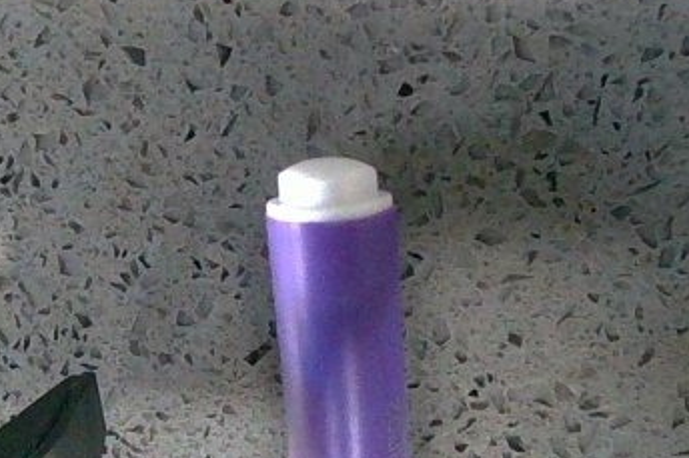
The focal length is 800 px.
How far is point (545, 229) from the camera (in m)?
0.102
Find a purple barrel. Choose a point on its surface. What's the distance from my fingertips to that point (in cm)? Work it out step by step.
Where the fingertips would meet: at (410, 408), depth ≈ 10.2 cm
Purple barrel: at (345, 449), depth ≈ 9.9 cm
Ahead = object depth - fingertip depth = 9.9 - 10.2 = -0.3 cm
Right of the fingertips ≈ -0.8 cm
Down from the fingertips ≈ 0.4 cm
Distance = sqrt(ahead^2 + right^2 + down^2) = sqrt((-0.3)^2 + (-0.8)^2 + 0.4^2) = 0.9 cm
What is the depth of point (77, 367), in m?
0.110
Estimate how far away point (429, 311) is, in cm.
10.5
